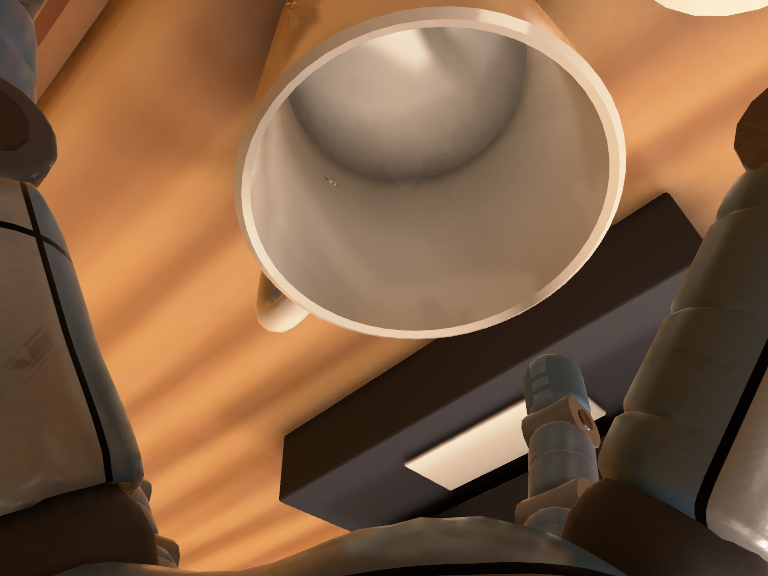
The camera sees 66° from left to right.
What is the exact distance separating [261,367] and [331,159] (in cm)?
14.2

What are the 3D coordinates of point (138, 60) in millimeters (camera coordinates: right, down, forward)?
(-89, -83, 216)

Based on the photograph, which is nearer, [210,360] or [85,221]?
[85,221]

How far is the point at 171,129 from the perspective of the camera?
23.2 centimetres

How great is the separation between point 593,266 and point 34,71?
24.1 cm

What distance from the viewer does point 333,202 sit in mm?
218

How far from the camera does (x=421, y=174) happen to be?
24.5 centimetres

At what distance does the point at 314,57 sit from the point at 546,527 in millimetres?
104

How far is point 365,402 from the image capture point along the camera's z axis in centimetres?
33.5

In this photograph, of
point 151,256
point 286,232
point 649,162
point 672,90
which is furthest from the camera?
point 151,256

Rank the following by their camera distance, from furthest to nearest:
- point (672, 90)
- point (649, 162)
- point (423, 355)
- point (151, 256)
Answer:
1. point (423, 355)
2. point (151, 256)
3. point (649, 162)
4. point (672, 90)

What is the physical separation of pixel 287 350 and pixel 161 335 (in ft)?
0.215

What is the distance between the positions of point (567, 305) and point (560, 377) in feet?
0.405

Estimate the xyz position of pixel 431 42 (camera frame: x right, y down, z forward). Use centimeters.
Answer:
(1.7, -8.6, 20.9)

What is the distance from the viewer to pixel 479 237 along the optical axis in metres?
0.209

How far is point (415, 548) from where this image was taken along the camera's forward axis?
0.113 feet

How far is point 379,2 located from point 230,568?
500 mm

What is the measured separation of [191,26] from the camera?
0.679ft

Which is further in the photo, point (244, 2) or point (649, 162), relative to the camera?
point (649, 162)

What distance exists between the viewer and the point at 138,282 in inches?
11.21

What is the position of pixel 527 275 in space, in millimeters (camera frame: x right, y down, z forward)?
(44, -4, 183)

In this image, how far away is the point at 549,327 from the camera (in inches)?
10.56
